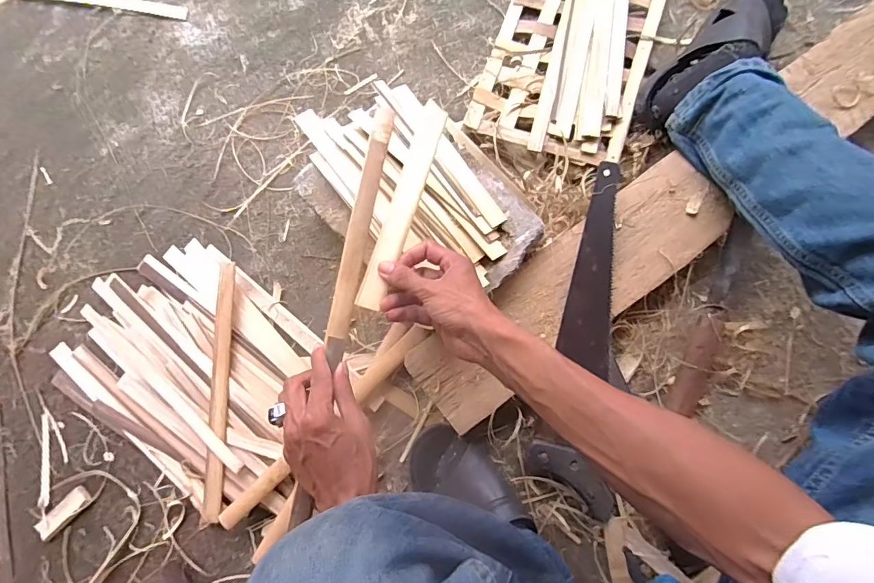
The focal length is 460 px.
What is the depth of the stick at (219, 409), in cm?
62.4
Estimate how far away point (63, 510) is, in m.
0.61
